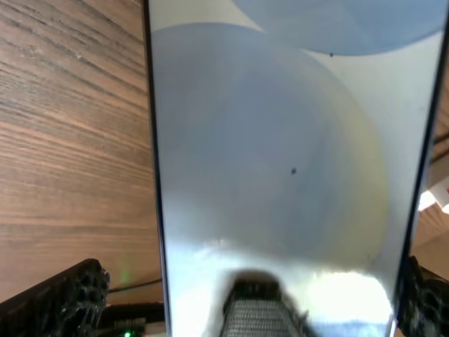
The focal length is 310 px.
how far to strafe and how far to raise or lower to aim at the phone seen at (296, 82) 1.2 centimetres right, then 5.8 centimetres up
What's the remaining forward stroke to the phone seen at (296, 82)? ~0.9 centimetres
